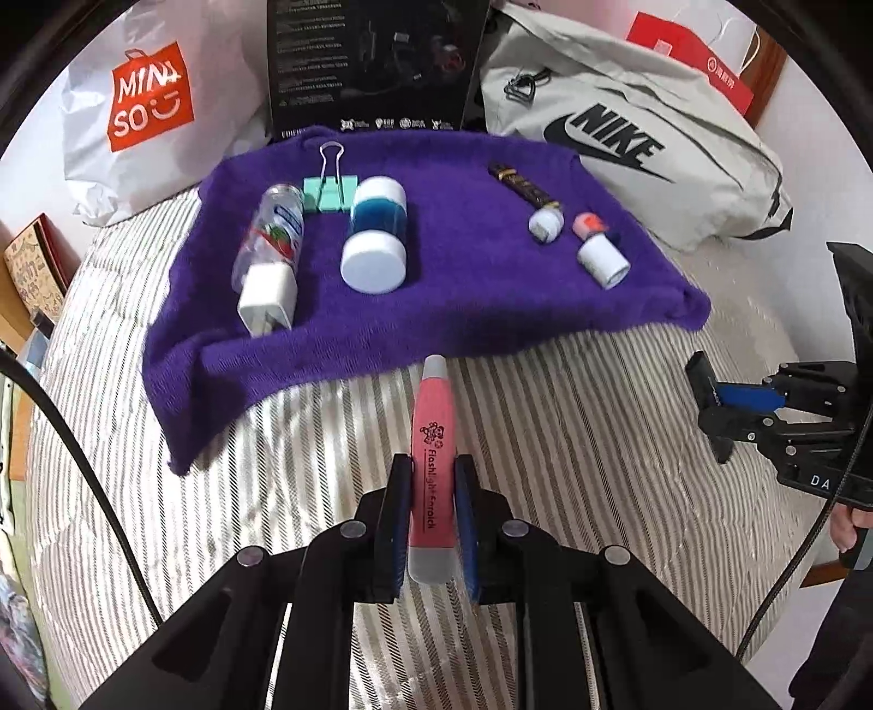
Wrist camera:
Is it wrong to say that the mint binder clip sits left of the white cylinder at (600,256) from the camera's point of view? no
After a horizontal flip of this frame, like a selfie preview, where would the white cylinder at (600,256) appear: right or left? left
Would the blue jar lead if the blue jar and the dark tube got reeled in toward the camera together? yes
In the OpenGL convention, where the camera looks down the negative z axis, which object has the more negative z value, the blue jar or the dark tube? the dark tube
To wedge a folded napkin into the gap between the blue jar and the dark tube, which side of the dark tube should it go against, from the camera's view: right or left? left
